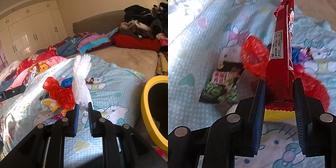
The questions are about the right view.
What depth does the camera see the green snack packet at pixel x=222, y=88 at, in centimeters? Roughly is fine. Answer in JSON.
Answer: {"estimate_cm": 24}
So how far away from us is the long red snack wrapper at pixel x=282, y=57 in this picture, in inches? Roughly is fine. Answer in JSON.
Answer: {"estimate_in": 5}
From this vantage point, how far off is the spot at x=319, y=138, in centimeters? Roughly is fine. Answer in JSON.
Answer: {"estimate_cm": 7}
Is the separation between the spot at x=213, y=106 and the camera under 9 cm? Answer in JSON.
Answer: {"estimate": false}
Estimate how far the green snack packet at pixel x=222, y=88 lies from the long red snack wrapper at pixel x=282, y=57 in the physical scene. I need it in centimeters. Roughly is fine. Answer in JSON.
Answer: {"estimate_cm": 14}
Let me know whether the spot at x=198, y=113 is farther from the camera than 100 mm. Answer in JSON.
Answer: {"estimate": true}
